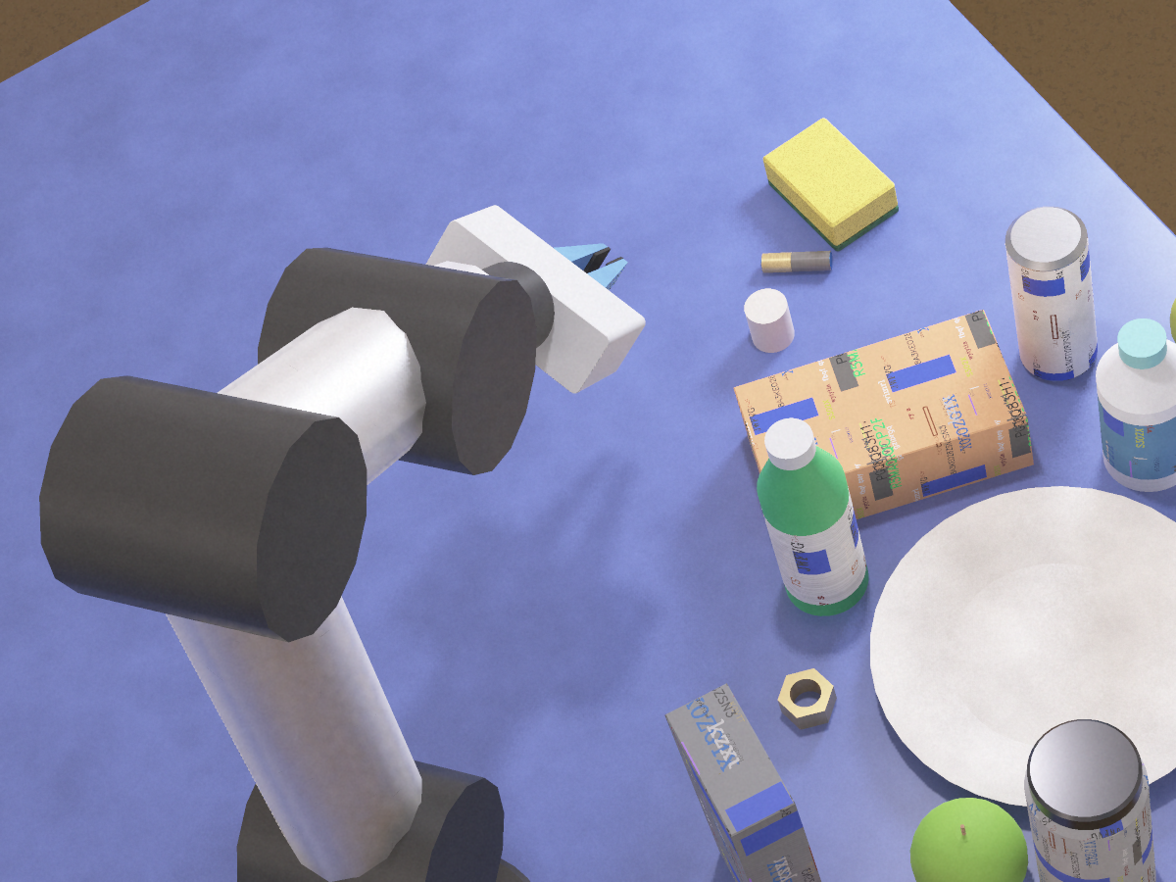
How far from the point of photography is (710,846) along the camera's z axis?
5.403ft

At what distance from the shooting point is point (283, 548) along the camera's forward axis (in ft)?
3.912

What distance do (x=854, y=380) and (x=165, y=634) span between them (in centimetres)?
51.3

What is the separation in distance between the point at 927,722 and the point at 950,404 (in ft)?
0.712

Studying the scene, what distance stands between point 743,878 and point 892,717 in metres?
0.179

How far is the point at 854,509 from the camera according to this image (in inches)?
68.72

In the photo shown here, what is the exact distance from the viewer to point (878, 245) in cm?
188.2

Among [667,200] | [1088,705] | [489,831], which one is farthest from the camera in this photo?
[667,200]

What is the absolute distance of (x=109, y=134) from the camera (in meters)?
2.109

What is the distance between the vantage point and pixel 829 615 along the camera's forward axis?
5.646ft

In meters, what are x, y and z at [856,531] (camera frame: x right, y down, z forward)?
(0.172, 0.058, 1.676)

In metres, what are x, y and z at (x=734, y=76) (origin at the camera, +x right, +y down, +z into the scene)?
(0.113, -0.280, 2.001)

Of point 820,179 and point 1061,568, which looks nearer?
point 1061,568

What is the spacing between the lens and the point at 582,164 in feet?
6.511

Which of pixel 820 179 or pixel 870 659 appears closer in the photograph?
pixel 870 659

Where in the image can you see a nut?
(804, 685)

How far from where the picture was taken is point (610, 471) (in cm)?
182.2

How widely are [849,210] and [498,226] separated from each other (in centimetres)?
38.4

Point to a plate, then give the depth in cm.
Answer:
[1030,633], 167.8 cm
